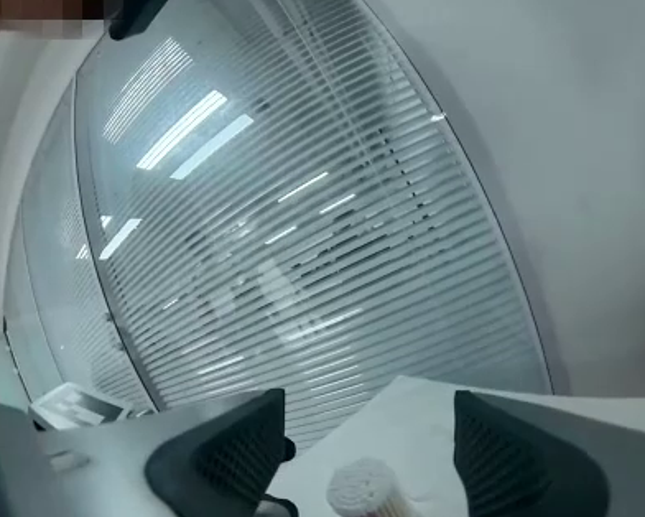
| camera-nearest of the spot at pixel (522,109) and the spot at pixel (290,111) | spot at pixel (522,109) |
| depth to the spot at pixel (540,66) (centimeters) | 28.4 |
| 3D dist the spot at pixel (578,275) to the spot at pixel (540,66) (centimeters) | 40.2 |
